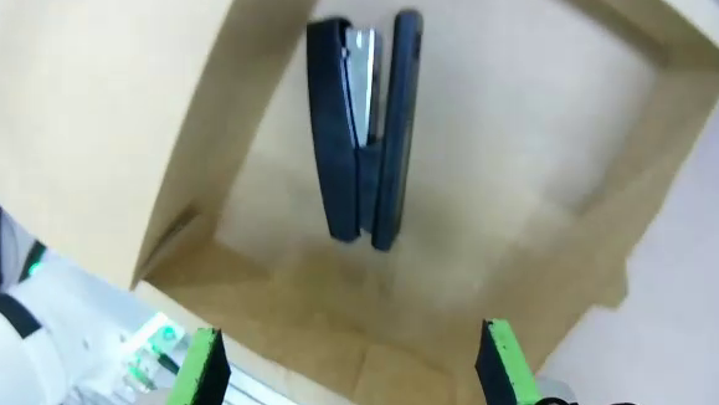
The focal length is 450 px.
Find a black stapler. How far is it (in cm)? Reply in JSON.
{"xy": [360, 164], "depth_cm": 22.0}
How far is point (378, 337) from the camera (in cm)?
27.0
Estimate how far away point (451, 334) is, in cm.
26.0
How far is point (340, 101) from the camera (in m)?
0.211
